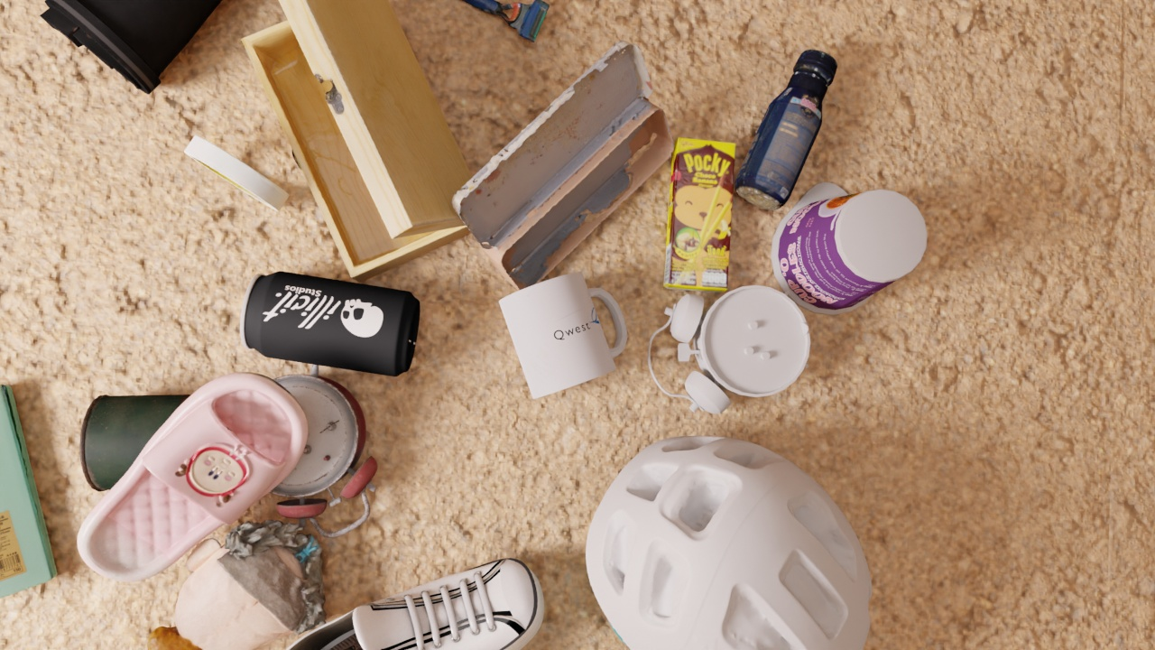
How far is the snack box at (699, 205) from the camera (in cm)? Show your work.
Opposite edges: (704, 139), (694, 290)
Actual size ≈ 15.0 cm
Size in the image = √((704 − 694)² + (290 − 139)²) = 151 px
Focal length ≈ 830 px
Depth = focal length × actual size ÷ size in the image = 830 × 15.0 ÷ 151 = 82.5 cm
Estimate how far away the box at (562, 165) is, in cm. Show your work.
Opposite edges: (476, 239), (648, 74)
Actual size ≈ 21.9 cm
Size in the image = √((648 − 476)² + (239 − 74)²) = 238 px
Depth = focal length × actual size ÷ size in the image = 830 × 21.9 ÷ 238 = 76.4 cm
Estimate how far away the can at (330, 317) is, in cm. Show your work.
Opposite edges: (243, 309), (417, 336)
Actual size ≈ 16.2 cm
Size in the image = √((417 − 243)² + (336 − 309)²) = 176 px
Depth = focal length × actual size ÷ size in the image = 830 × 16.2 ÷ 176 = 76.4 cm
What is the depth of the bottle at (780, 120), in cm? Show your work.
Opposite edges: (823, 51), (754, 205)
Actual size ≈ 16.7 cm
Size in the image = √((823 − 754)² + (205 − 51)²) = 169 px
Depth = focal length × actual size ÷ size in the image = 830 × 16.7 ÷ 169 = 82.0 cm
